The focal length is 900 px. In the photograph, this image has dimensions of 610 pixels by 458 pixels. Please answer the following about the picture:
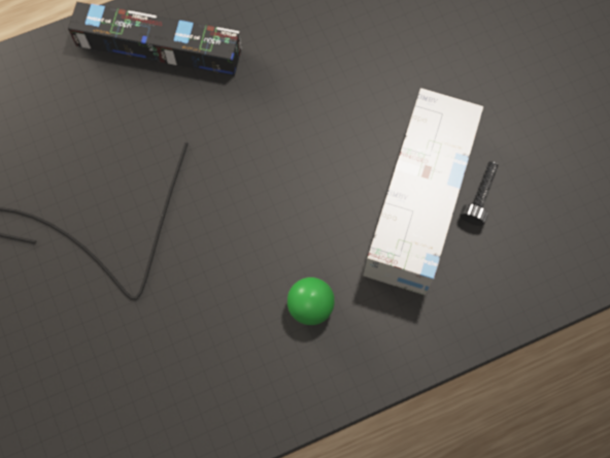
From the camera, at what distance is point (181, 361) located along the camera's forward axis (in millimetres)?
948

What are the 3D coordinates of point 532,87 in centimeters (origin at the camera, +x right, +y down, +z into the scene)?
(26.4, -16.5, 104.6)

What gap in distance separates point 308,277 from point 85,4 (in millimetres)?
408

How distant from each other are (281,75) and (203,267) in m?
0.245

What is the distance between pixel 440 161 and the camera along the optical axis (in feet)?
3.088

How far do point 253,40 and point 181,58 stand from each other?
0.296ft

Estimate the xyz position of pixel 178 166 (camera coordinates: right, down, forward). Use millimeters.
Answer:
(-141, -70, 1010)

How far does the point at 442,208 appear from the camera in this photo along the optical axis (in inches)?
36.44

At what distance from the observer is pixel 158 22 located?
1.023 m

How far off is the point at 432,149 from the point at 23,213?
45.1 cm

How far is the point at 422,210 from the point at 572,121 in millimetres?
240

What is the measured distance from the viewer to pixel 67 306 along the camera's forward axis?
38.01 inches

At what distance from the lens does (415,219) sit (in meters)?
0.922

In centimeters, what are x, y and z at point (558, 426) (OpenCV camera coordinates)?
(46.4, 36.0, 163.9)

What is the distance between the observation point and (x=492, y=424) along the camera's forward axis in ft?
5.379

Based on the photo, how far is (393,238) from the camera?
3.004 feet

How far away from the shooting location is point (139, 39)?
3.334ft

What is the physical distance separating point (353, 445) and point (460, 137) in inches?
33.00
